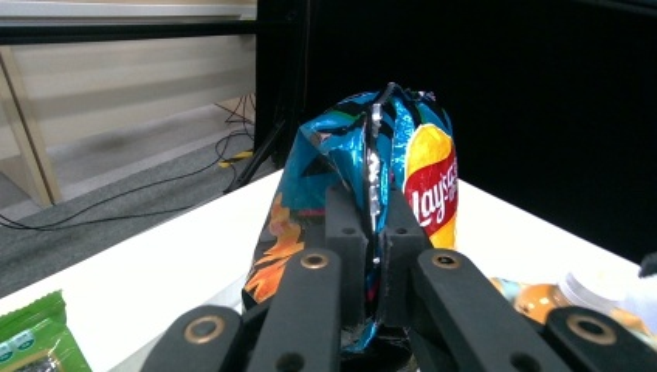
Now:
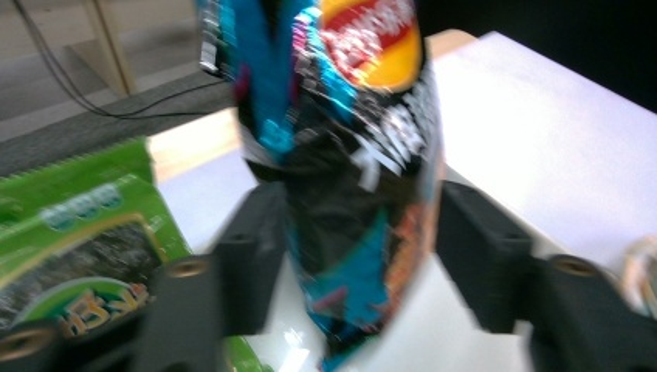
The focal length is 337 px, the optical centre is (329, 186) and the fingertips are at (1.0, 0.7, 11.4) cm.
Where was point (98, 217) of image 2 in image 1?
[11, 359]
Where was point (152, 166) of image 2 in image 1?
[66, 309]
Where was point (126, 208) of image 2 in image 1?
[36, 347]
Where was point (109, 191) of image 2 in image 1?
[24, 336]
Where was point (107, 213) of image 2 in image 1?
[20, 354]
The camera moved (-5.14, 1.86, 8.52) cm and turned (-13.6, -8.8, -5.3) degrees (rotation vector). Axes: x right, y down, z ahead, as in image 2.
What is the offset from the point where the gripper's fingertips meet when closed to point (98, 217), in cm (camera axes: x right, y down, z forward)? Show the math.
Same point in image 1: (11, 359)
Lens distortion: small
With the camera's turn undone = (11, 359) rotated by (13.6, 8.8, 5.3) degrees = (106, 232)
Shift in y = 232 - 217 = 15 px
Pixels from centre = 232 - 186 = 46 px
Depth = (focal length × move down - pixels from centre × move ahead) / shift = (337 × 1.86 - 46 × 8.52) / 15 = (626.82 - 391.92) / 15 = 234.9 / 15 = 15.7 cm
Right of the camera = (x - centre x) × depth / focal length = (98 - 329) × 15.7 / 337 = -10.8 cm
Down from the camera = (y - centre y) × depth / focal length = (217 - 186) × 15.7 / 337 = 1.4 cm
Offset = (right, down, depth) - fingertips = (-10.8, 1.4, 15.7) - (1.0, 0.7, 11.4) = (-11.8, 0.7, 4.3) cm
If I closed now, would that point be between the fingertips? no
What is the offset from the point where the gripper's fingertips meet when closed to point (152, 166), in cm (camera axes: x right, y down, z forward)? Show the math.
Same point in image 1: (66, 309)
Lens distortion: small
With the camera's turn undone = (66, 309) rotated by (13.6, 8.8, 5.3) degrees = (145, 198)
Shift in y = 198 - 166 = 32 px
Pixels from centre = 198 - 186 = 12 px
Depth = (focal length × move down - pixels from centre × move ahead) / shift = (337 × 1.86 - 12 × 8.52) / 32 = (626.82 - 102.24) / 32 = 524.58 / 32 = 16.4 cm
Right of the camera = (x - centre x) × depth / focal length = (152 - 329) × 16.4 / 337 = -8.6 cm
Down from the camera = (y - centre y) × depth / focal length = (166 - 186) × 16.4 / 337 = -1.0 cm
Offset = (right, down, depth) - fingertips = (-8.6, -1.0, 16.4) - (1.0, 0.7, 11.4) = (-9.6, -1.7, 5.0) cm
If I closed now, would that point be between the fingertips? no
